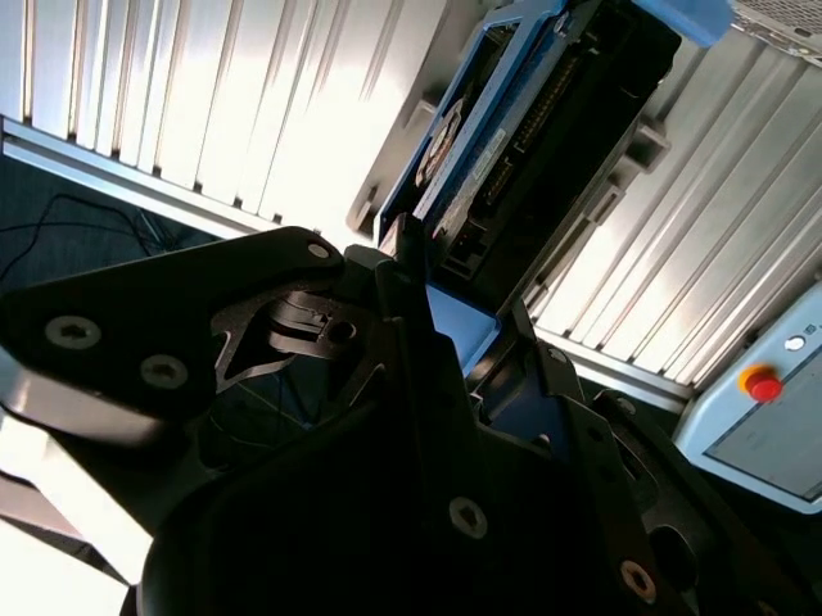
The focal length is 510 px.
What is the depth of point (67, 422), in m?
0.065
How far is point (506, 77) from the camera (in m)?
0.141
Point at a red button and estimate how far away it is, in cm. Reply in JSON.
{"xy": [763, 385], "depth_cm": 49.1}
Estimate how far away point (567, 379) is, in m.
0.118
